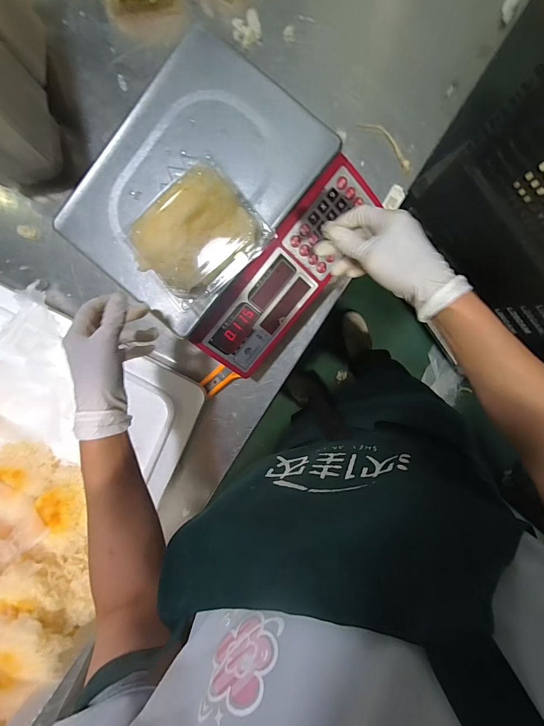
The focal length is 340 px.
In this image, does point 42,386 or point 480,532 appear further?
point 42,386

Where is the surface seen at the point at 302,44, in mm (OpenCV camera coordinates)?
(43, -455, 482)

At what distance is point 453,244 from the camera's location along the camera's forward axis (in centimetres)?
64.3

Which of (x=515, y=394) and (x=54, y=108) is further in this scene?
(x=54, y=108)

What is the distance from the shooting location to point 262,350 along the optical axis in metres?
0.475

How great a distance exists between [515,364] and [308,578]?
24.4 centimetres

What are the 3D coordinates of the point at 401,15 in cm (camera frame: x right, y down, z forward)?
(18.1, -48.5, 47.1)

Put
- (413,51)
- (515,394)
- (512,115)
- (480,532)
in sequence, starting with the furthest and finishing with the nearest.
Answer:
(413,51) > (512,115) > (515,394) > (480,532)

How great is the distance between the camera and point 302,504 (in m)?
0.284

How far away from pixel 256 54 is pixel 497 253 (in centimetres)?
48.6

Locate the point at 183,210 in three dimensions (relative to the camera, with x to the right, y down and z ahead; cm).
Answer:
(-9.0, -15.5, 34.2)

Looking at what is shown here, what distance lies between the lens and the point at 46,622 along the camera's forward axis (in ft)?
1.508

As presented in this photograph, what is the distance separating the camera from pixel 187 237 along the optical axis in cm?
34.9

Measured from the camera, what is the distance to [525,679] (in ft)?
0.487

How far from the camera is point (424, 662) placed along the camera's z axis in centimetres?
16.1

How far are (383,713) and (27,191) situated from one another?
0.709 m

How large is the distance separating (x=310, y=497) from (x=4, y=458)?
1.679 ft

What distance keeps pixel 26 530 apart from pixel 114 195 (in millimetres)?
495

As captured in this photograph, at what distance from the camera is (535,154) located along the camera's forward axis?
1.287 feet

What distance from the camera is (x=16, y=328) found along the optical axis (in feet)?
1.697

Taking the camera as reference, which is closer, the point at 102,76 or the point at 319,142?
the point at 319,142

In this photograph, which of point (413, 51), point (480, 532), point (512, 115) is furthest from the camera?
point (413, 51)

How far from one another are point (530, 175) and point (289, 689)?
0.565 metres
